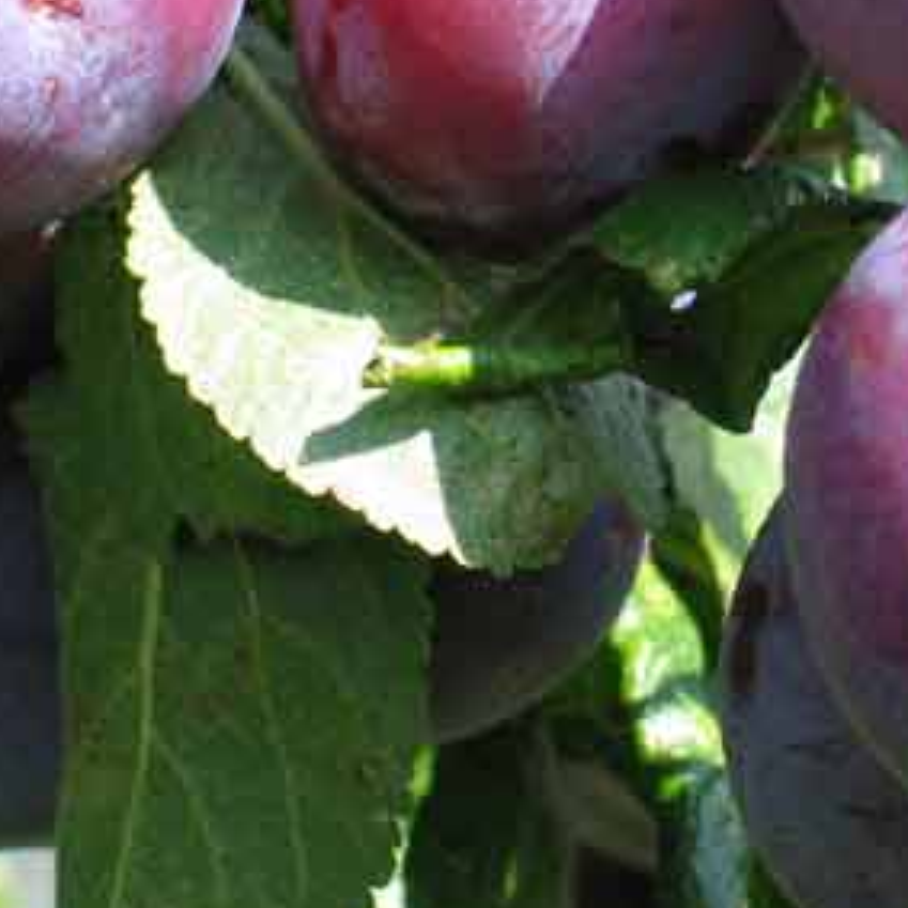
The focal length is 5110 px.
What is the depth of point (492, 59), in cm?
38.7
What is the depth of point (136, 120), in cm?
39.2
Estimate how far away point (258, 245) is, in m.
0.40
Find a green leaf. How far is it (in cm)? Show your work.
Position in the image: (316, 332)
Edge pixels: (168, 145), (547, 563)
Apparent span = √((547 − 168)² + (563 − 145)²) = 564 px
Real span ≈ 4.3 cm
Distance from the camera = focal length × real span ÷ apparent span = 5110 × 4.3 ÷ 564 = 39.0 cm
